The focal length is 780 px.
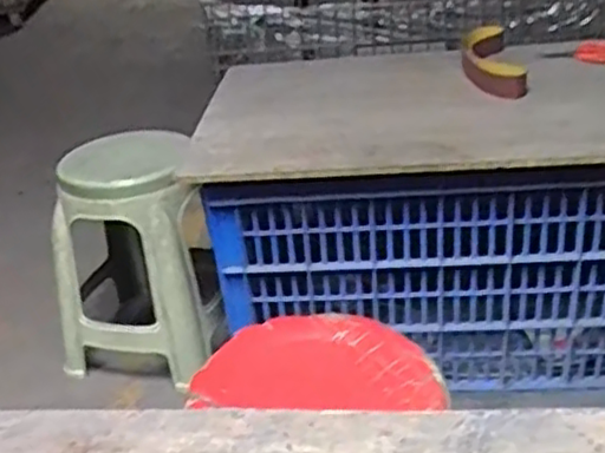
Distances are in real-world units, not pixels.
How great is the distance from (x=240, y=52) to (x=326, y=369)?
1.601m

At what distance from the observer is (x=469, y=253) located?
141.5 centimetres

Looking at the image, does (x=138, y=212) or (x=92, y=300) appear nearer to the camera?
(x=138, y=212)

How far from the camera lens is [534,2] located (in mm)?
2236

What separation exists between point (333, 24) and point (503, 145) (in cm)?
115.4

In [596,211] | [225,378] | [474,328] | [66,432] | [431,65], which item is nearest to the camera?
[66,432]

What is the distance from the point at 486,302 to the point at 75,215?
2.633ft

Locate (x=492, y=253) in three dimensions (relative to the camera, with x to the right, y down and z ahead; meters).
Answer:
(0.338, 0.047, 1.412)

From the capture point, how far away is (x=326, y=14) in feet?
7.754

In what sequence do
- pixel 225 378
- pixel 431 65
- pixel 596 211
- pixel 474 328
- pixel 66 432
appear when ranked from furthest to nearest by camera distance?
pixel 431 65, pixel 474 328, pixel 596 211, pixel 225 378, pixel 66 432

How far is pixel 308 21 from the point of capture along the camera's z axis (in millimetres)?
2371

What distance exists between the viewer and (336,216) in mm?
1391

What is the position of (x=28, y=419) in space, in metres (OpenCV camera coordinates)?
(-0.284, 0.201, 0.805)

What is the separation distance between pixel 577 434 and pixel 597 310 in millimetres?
788

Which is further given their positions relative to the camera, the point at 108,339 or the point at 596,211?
the point at 108,339

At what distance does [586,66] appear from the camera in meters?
1.668

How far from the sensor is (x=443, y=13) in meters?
2.277

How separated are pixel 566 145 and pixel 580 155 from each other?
0.038 m

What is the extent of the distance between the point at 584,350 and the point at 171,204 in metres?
0.830

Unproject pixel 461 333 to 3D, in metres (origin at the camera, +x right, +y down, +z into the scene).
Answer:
(0.299, 0.202, 1.488)

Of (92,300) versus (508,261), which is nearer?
(508,261)

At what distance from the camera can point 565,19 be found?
2221 millimetres

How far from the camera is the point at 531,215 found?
4.494 feet
